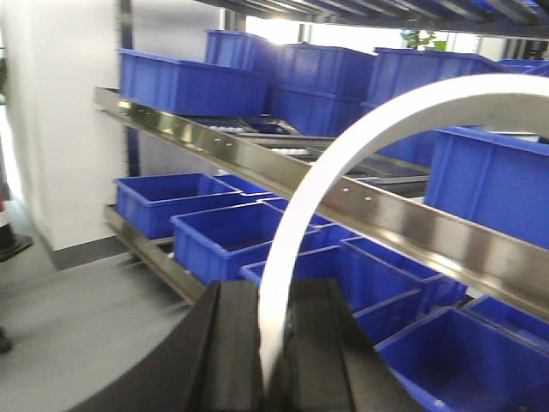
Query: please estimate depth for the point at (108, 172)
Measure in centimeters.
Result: 217 cm
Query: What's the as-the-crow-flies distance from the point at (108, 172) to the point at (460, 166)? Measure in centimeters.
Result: 182 cm
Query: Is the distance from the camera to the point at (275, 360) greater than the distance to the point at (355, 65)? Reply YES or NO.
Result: NO
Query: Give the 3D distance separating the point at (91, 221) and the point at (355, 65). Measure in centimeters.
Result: 153 cm
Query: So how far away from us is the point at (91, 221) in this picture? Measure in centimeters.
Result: 221 cm
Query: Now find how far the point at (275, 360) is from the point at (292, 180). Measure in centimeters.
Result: 87 cm
